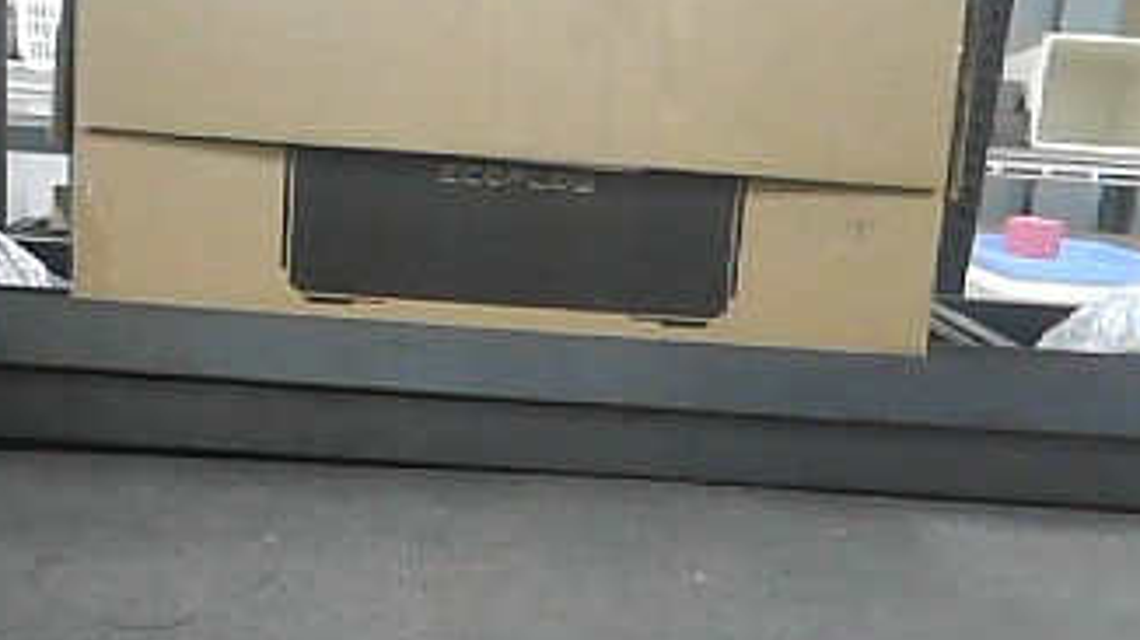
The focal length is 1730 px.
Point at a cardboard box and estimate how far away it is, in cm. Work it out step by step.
Position in the image: (407, 110)
Opposite edges: (70, 83), (949, 146)
Span in the image = sqrt((949 - 70)^2 + (146 - 83)^2) = 881 px
True span: about 46.5 cm
Distance from the camera = focal length * true span / span in the image = 1730 * 46.5 / 881 = 91.3 cm
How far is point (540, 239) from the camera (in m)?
0.921
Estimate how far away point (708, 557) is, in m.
0.780
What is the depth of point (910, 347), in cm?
94.8
